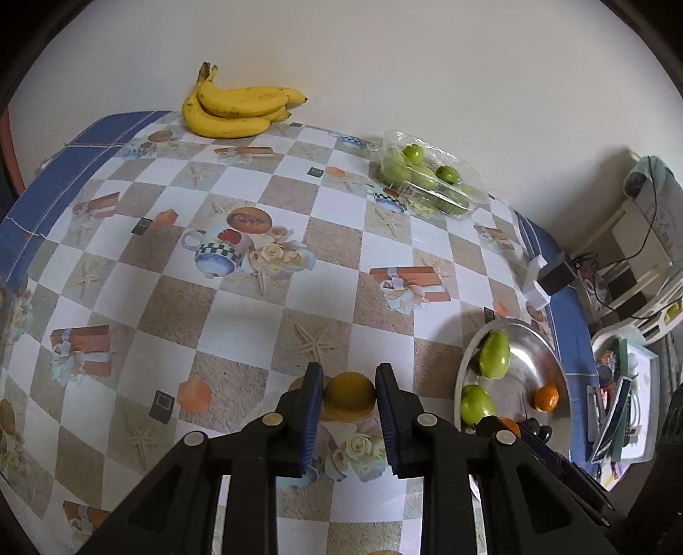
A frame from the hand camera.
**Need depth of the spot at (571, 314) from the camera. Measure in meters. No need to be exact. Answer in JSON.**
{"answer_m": 0.40}

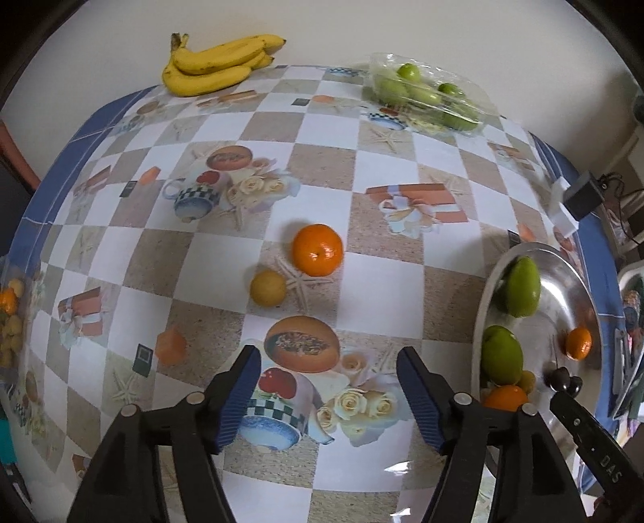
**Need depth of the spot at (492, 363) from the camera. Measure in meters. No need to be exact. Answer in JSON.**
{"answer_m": 0.15}

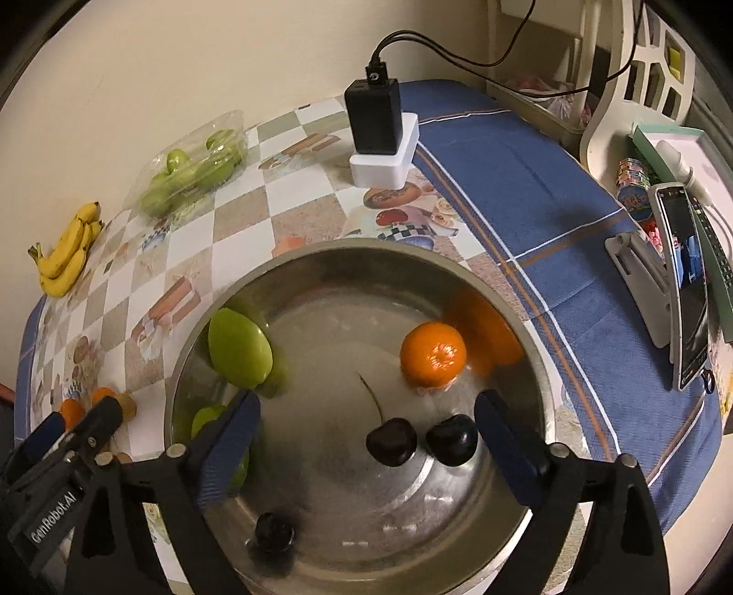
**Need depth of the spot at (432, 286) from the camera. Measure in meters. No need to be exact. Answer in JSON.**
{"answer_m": 0.17}

